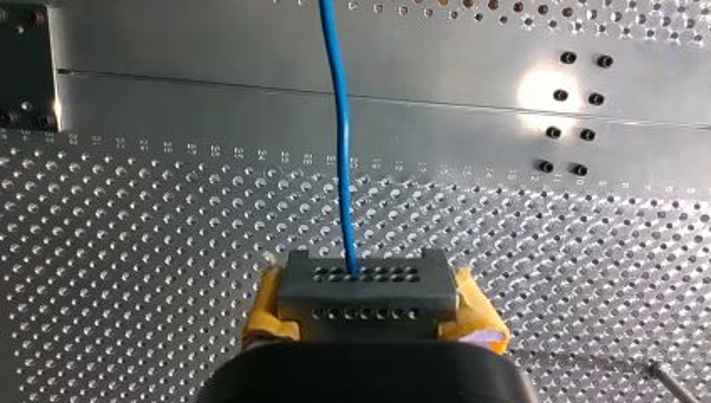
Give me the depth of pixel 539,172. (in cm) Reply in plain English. Looks like 44.3 centimetres.
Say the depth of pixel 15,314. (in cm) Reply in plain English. It's roughly 48.6 centimetres from the lens.
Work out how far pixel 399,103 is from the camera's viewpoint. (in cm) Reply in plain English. Roughly 42.4 centimetres.
